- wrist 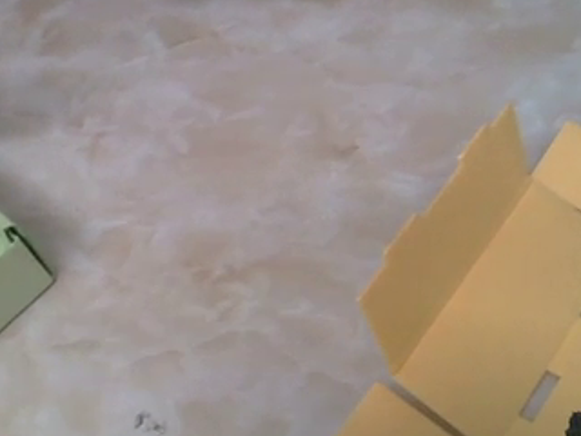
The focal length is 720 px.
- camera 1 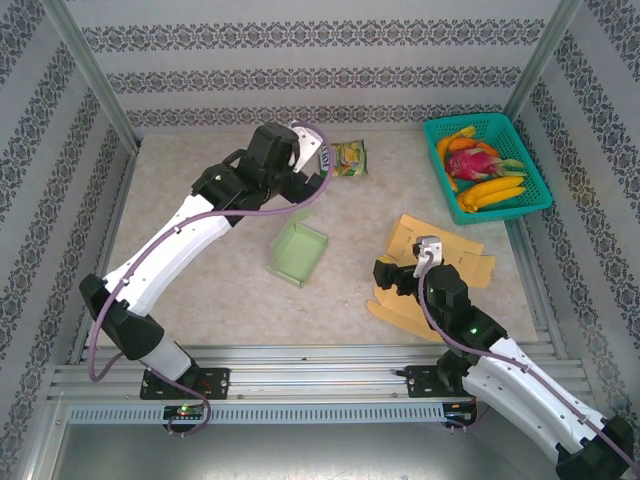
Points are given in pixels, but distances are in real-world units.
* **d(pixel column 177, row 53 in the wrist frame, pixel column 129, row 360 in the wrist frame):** 8 in
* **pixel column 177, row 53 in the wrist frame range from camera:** 16 in
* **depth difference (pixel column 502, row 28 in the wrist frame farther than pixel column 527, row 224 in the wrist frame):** 4 in
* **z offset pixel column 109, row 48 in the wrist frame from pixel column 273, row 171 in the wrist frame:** 3 in
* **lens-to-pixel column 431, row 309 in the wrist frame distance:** 10 in
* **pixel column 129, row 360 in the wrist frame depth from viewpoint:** 11 in
